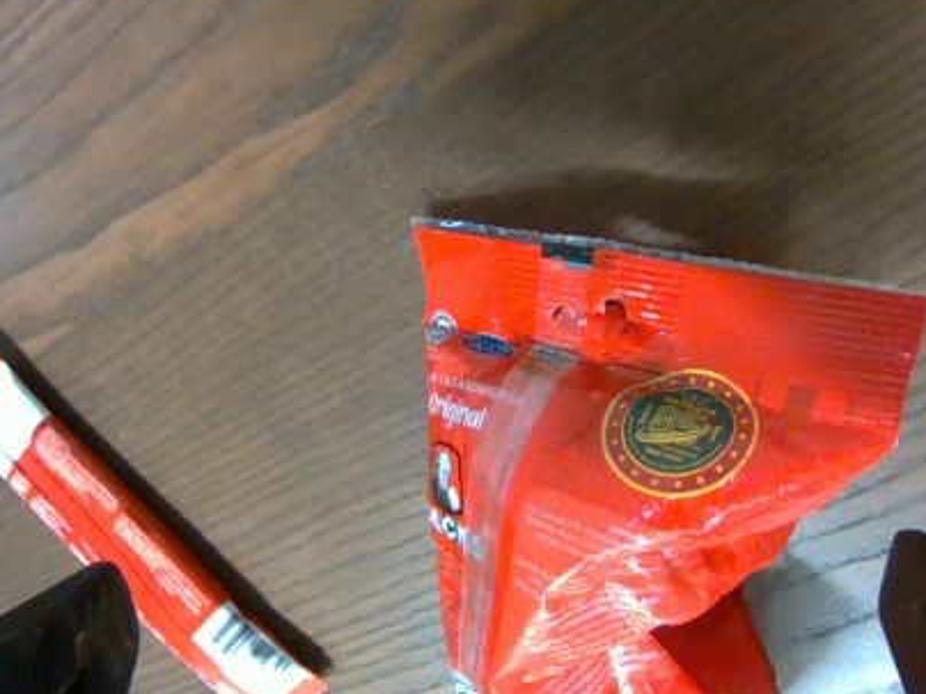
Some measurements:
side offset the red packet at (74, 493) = 13.2 centimetres left
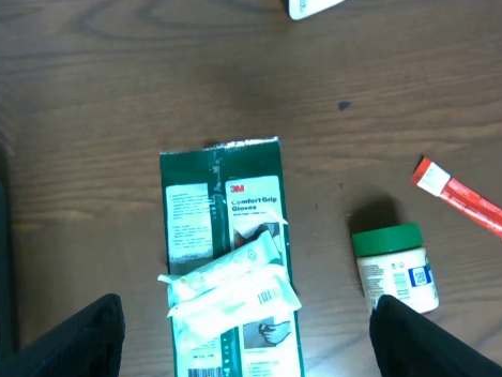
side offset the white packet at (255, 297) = 1.1 centimetres right
